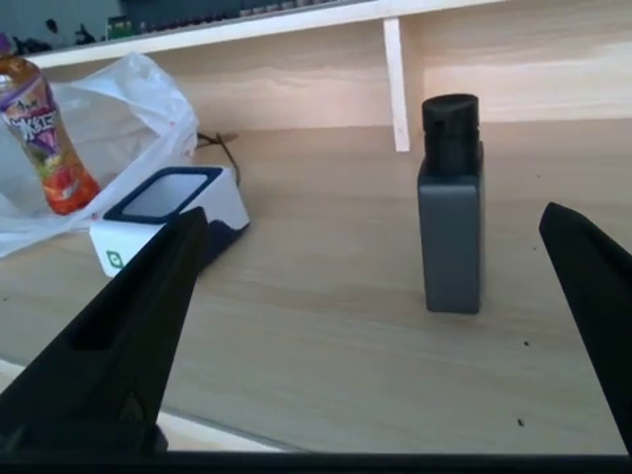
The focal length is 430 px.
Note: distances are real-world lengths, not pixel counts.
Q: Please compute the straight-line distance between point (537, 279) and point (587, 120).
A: 0.313m
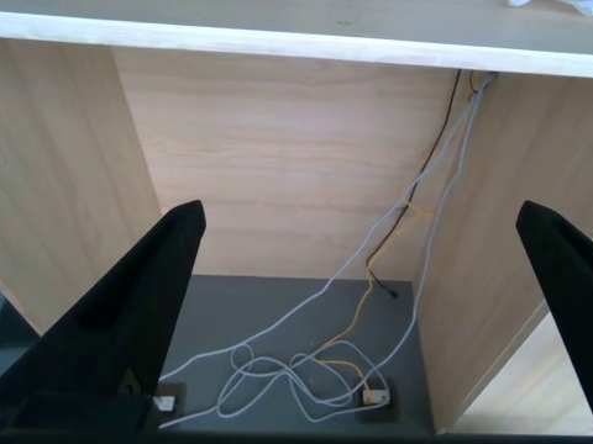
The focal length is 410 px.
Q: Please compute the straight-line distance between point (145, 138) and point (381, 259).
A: 0.754m
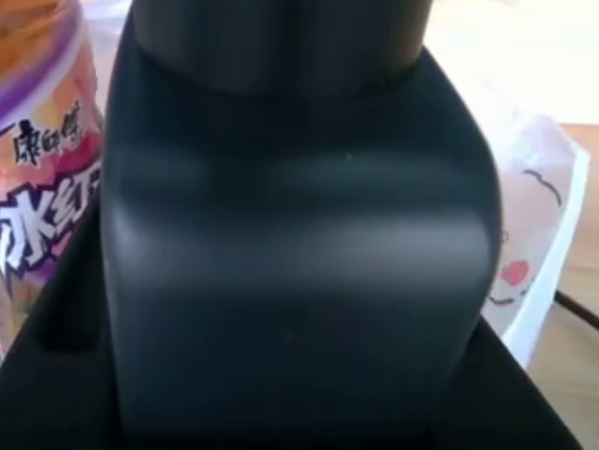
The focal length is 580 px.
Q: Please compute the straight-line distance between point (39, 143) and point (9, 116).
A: 0.008m
